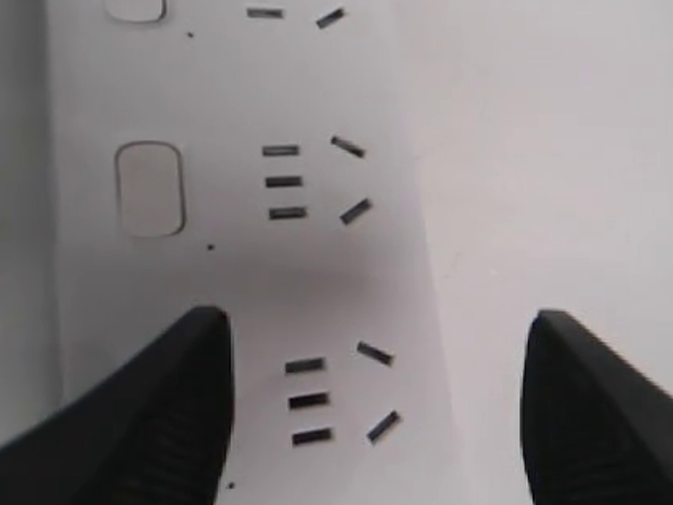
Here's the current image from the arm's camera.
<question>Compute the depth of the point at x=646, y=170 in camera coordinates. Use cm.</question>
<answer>About 22.7 cm</answer>
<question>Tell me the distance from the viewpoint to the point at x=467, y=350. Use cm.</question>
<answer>About 20.1 cm</answer>
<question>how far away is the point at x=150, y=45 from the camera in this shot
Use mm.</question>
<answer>About 152 mm</answer>
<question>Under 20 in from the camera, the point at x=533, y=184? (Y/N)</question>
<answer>Y</answer>
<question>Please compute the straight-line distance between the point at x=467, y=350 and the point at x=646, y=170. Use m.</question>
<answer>About 0.079 m</answer>
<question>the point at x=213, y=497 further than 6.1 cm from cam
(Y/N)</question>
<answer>Y</answer>
